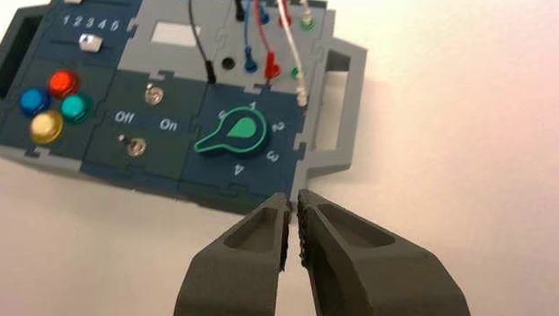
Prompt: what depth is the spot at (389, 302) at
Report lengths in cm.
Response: Approximately 7.2 centimetres.

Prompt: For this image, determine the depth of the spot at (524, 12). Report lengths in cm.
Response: Approximately 45.3 centimetres.

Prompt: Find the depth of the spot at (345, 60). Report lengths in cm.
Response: Approximately 36.5 centimetres.

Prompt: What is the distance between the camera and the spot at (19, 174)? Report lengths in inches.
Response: Approximately 17.6 inches.

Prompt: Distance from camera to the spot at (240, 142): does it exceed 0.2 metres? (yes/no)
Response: Yes.

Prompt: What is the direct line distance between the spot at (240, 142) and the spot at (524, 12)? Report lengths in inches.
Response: Approximately 15.3 inches.

